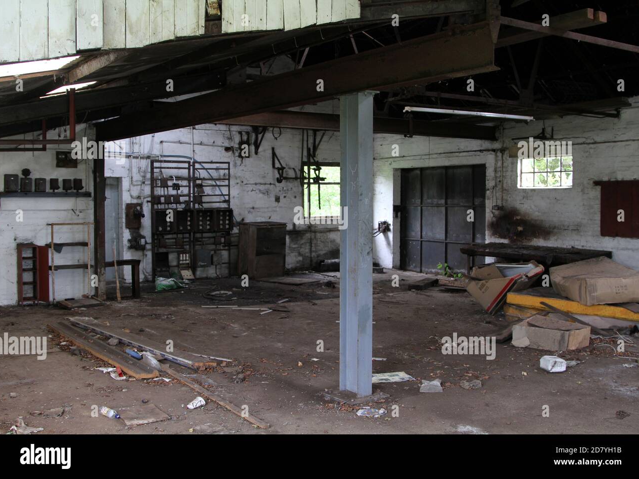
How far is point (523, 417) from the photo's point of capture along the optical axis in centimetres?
515

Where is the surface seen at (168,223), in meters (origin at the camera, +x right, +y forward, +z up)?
(-3.33, 12.76, 0.36)

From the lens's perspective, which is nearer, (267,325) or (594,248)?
(267,325)

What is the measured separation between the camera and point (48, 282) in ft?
34.2

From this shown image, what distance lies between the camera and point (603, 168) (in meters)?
10.9

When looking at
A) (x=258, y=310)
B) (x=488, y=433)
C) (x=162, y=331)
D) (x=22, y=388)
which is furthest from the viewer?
(x=258, y=310)

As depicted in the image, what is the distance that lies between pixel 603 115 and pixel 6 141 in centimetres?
960

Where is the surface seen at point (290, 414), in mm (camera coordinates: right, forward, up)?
(-259, 5145, -1561)

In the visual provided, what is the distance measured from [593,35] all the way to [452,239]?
6.02 meters

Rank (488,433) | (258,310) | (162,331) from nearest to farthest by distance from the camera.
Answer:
(488,433)
(162,331)
(258,310)

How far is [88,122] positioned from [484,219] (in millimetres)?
8688

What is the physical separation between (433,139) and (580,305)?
6.94m

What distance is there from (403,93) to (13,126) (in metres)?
6.23

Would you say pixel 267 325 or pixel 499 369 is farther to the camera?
pixel 267 325

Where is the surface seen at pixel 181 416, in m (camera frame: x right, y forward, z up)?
(-1.21, 5.07, -1.55)

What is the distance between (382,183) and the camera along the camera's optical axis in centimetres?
1579

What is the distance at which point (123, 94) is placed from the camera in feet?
25.4

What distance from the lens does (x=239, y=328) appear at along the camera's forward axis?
8620 millimetres

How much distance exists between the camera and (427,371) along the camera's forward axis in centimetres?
654

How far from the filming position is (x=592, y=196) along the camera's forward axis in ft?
36.2

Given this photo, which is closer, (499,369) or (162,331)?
(499,369)

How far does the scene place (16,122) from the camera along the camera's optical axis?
6.89 m

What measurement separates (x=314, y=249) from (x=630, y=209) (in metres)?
7.68
